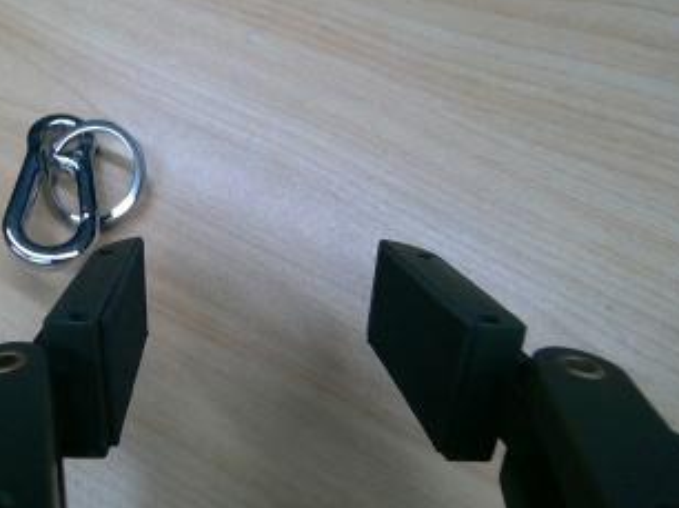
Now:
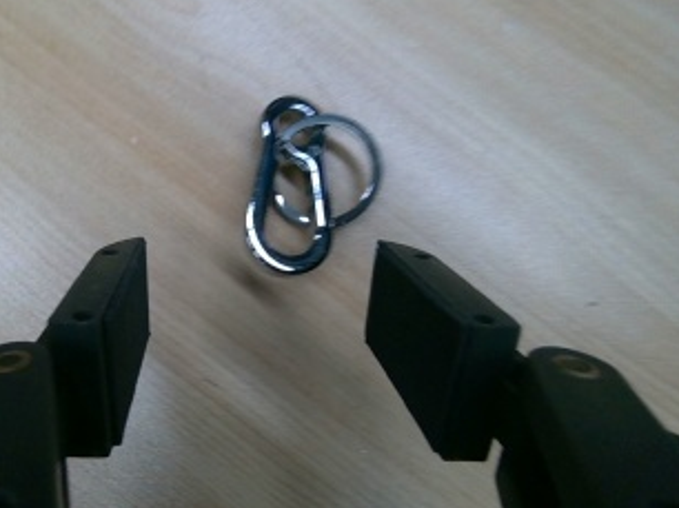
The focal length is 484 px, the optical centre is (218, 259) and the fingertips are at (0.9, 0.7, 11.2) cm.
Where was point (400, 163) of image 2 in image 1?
[173, 159]
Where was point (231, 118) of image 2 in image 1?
[13, 145]
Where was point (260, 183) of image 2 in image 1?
[20, 187]
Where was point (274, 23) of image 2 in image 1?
[49, 63]
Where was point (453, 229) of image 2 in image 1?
[231, 209]
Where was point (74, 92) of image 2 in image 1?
out of view
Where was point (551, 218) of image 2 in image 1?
[323, 185]
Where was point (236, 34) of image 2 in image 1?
[16, 77]
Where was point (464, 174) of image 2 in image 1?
[235, 159]
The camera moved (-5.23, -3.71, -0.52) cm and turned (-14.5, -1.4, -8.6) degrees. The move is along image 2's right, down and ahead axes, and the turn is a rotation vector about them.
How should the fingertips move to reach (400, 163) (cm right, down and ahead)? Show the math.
In image 1: (173, 159)
Lens distortion: small
With the camera's turn undone = (173, 159) rotated by (14.5, 1.4, 8.6) degrees = (208, 16)
Parallax in x = 208 - 400 = -192 px
Pixels from centre = 208 - 218 = -10 px
Depth = (focal length * move right - pixels from centre * move ahead) / parallax = (484 * (-5.23) - (-10) * (-0.52)) / (-192) = (-2531.32 - 5.2) / (-192) = -2536.52 / (-192) = 13.2 cm
Right of the camera = (x - centre x) * depth / focal length = (400 - 218) * 13.2 / 484 = 5.0 cm
Down from the camera = (y - centre y) * depth / focal length = (163 - 259) * 13.2 / 484 = -2.6 cm
Offset = (right, down, depth) - fingertips = (5.0, -2.6, 13.2) - (0.9, 0.7, 11.2) = (4.1, -3.3, 2.0) cm
Between the fingers? no
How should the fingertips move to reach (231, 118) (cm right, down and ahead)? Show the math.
In image 1: (13, 145)
Lens distortion: small
With the camera's turn undone = (13, 145) rotated by (14.5, 1.4, 8.6) degrees = (36, -26)
Parallax in x = 36 - 231 = -195 px
Pixels from centre = 36 - 218 = -182 px
Depth = (focal length * move right - pixels from centre * move ahead) / parallax = (484 * (-5.23) - (-182) * (-0.52)) / (-195) = (-2531.32 - 94.64) / (-195) = -2625.96 / (-195) = 13.5 cm
Right of the camera = (x - centre x) * depth / focal length = (231 - 218) * 13.5 / 484 = 0.4 cm
Down from the camera = (y - centre y) * depth / focal length = (118 - 259) * 13.5 / 484 = -3.9 cm
Offset = (right, down, depth) - fingertips = (0.4, -3.9, 13.5) - (0.9, 0.7, 11.2) = (-0.5, -4.6, 2.3) cm
Between the fingers? no
